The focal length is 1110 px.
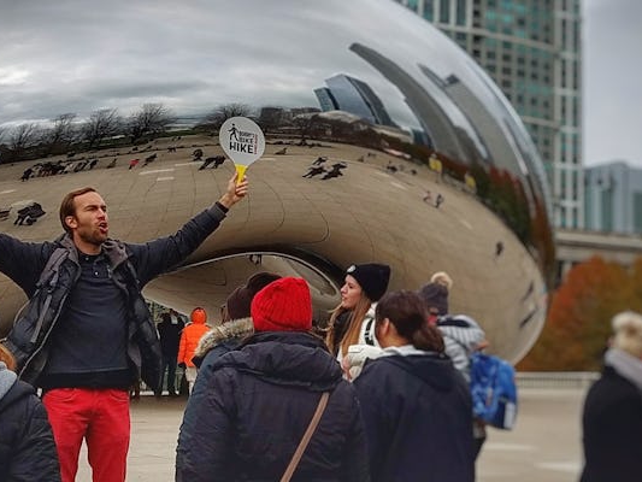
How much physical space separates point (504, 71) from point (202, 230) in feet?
19.3

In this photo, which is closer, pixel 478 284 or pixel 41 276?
pixel 41 276

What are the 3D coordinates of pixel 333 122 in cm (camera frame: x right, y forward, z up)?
(3, 263, 28)

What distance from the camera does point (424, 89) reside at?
296 centimetres

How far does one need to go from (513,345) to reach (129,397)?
172cm

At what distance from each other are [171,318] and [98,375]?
0.27 m

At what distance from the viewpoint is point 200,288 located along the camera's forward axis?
2.78 m

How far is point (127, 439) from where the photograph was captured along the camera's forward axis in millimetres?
2557

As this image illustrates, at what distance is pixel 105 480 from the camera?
2.55 meters

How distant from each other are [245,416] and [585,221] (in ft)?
14.1

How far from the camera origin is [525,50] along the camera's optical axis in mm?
8869

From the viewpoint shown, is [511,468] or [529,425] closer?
[511,468]

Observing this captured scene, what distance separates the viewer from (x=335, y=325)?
3287 millimetres

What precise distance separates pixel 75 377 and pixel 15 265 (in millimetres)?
285

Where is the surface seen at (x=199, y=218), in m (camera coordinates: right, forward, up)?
(-0.28, 2.54, 0.05)

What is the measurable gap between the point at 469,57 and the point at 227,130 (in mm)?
1378

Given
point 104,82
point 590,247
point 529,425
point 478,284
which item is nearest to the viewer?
point 104,82

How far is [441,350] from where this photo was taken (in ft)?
11.3

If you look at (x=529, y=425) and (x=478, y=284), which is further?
(x=529, y=425)

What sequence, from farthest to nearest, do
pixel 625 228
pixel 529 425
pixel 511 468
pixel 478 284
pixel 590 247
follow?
pixel 529 425, pixel 511 468, pixel 590 247, pixel 625 228, pixel 478 284

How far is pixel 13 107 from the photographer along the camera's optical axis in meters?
2.35

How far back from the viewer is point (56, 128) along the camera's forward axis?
7.73ft

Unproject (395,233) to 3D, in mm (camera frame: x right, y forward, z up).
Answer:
(192, 2904, 20)
